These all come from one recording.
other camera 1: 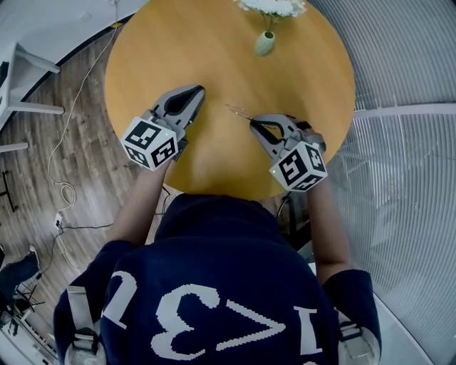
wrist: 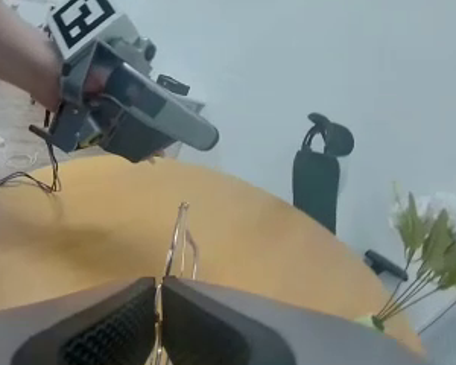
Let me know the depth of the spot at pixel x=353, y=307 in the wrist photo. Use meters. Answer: 0.490 m
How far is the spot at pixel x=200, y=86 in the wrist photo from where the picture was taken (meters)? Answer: 1.835 m
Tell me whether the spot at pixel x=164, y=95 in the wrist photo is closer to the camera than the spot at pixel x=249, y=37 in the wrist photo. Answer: yes
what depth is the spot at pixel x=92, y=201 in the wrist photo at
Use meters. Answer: 0.376 m
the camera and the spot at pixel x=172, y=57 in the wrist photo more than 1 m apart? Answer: yes
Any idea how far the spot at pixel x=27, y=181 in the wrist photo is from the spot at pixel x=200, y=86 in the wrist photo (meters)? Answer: 1.725 m
